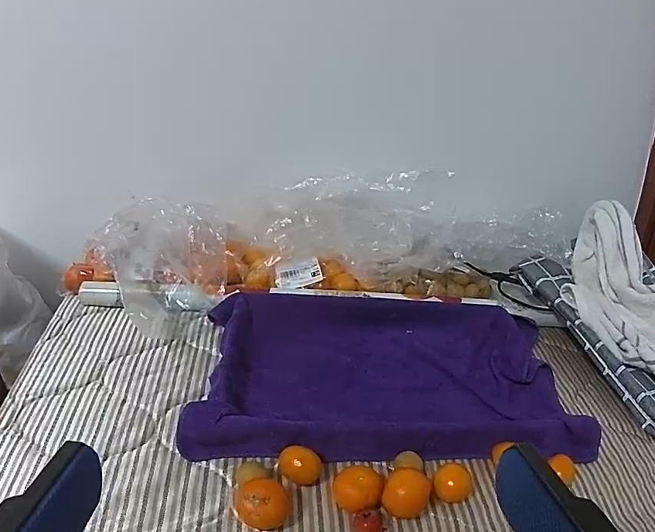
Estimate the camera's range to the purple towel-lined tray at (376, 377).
49.0 cm
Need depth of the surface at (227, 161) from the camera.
64.6 cm
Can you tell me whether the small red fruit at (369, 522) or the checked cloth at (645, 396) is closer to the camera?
the small red fruit
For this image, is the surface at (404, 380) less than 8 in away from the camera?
no
